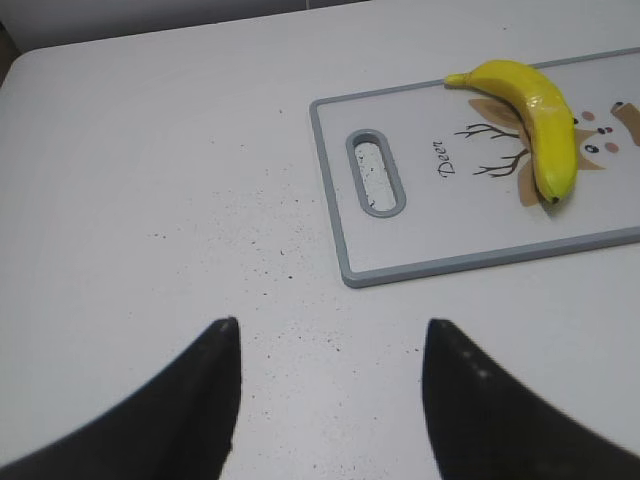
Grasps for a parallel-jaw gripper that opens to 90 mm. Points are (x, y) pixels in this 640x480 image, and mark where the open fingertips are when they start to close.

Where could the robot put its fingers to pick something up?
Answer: [[493, 113], [588, 137]]

